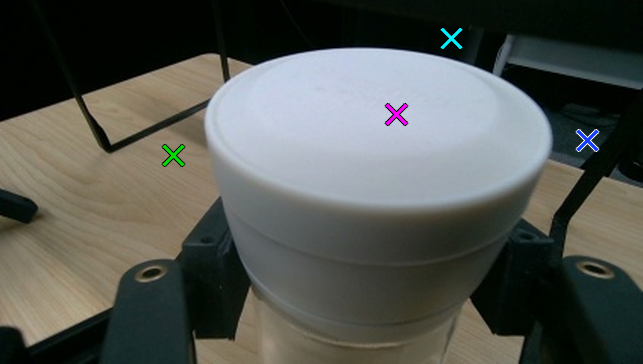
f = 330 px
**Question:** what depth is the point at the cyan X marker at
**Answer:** ~185.5 cm

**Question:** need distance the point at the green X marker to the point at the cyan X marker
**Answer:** ~192.4 cm

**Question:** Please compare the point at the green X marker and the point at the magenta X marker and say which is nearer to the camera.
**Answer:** the point at the magenta X marker

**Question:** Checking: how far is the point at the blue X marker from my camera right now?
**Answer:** ~142.6 cm

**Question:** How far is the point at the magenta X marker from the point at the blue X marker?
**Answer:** ~179.2 cm

